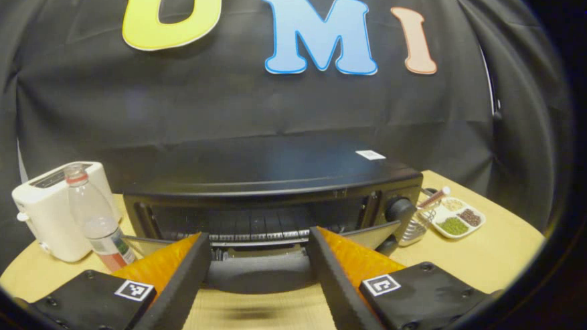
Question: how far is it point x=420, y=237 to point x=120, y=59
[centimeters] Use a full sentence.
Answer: The real-world distance between point x=420, y=237 and point x=120, y=59 is approximately 87.4 cm.

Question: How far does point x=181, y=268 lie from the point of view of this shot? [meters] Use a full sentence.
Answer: Seen from the camera, point x=181, y=268 lies at a depth of 0.094 m.

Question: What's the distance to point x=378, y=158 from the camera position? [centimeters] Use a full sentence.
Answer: In this image, the depth of point x=378, y=158 is roughly 29.2 cm.

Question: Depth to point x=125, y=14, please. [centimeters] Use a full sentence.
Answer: Looking through the camera, point x=125, y=14 is about 31.6 cm away.

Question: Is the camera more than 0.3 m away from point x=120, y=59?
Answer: yes

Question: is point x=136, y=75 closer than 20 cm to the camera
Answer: no

